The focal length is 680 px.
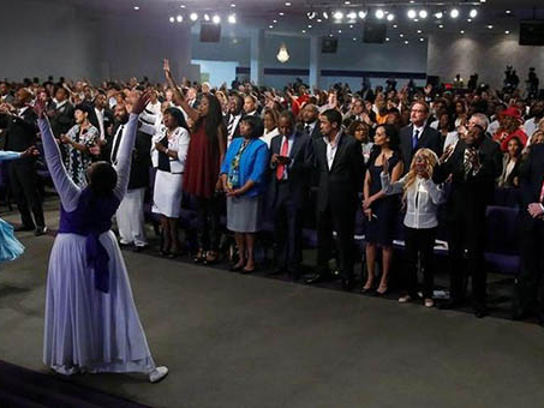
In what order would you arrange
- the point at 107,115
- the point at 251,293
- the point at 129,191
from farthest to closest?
the point at 107,115 → the point at 129,191 → the point at 251,293

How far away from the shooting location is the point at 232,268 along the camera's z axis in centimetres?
717

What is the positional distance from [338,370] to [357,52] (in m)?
38.6

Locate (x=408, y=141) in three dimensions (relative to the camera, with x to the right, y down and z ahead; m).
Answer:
(1.36, -0.63, 6.75)

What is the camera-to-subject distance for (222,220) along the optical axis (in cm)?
759

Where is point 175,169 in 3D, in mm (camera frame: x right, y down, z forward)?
(-1064, -379, 7471)

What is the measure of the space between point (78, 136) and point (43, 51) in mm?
15666

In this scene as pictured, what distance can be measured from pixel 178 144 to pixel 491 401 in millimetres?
4372

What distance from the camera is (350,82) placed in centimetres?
4131

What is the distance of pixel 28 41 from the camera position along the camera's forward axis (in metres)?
21.5

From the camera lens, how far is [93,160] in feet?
26.7

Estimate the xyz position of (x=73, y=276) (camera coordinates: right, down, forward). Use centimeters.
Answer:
(-124, 45, 420)

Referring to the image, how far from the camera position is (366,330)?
550cm

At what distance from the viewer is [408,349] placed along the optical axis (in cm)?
511

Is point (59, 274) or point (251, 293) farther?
point (251, 293)

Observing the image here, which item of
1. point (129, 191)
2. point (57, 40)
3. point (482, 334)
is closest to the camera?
point (482, 334)

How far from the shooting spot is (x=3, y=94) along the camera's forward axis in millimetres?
14405

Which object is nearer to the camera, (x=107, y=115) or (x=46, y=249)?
(x=46, y=249)

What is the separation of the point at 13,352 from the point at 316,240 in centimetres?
318

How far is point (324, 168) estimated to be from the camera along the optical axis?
6.45 metres

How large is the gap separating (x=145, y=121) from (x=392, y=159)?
3.60m

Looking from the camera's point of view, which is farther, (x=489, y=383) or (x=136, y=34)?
(x=136, y=34)

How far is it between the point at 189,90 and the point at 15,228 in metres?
4.81
